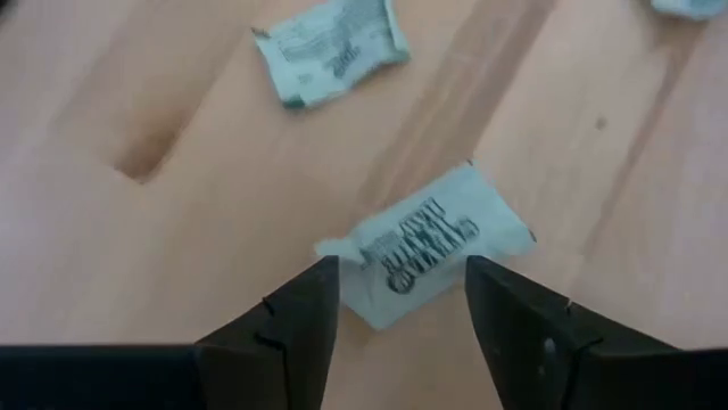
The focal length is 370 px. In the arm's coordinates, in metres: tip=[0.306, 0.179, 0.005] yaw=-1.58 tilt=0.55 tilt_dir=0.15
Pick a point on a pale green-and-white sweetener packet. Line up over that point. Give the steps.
Pale green-and-white sweetener packet: pixel (427, 247)
Where the gripper would land: (402, 270)
Error right in the image: about 0.009 m
Error up in the image: about 0.007 m
Image right, in the arm's axes = (cos(yaw), sin(yaw)) = (cos(-1.58), sin(-1.58)) = (-0.009, -1.000)
Image up, in the arm's axes = (-sin(yaw), cos(yaw)) = (1.000, -0.009)
Move = error right * image right + error up * image up = 0.009 * (-0.009, -1.000) + 0.007 * (1.000, -0.009) = (0.007, -0.009) m
Target = tip + move = (0.306, 0.179) + (0.007, -0.009) = (0.313, 0.170) m
Length of the move = sqrt(0.007^2 + (-0.009)^2) = 0.011 m
Lined up already (within 0.02 m)? 0.011 < 0.02, so yes
